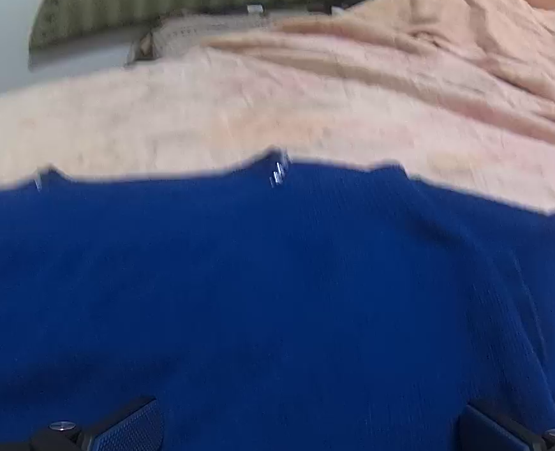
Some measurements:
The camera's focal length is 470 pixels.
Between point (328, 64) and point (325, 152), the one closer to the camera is point (325, 152).
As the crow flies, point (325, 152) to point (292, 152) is 0.9 inches.
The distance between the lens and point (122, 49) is 53.6 inches.
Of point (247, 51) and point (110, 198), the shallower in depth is point (110, 198).
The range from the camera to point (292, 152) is 13.3 inches.
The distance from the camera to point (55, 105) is 21.0 inches.
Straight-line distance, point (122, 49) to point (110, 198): 49.0 inches.
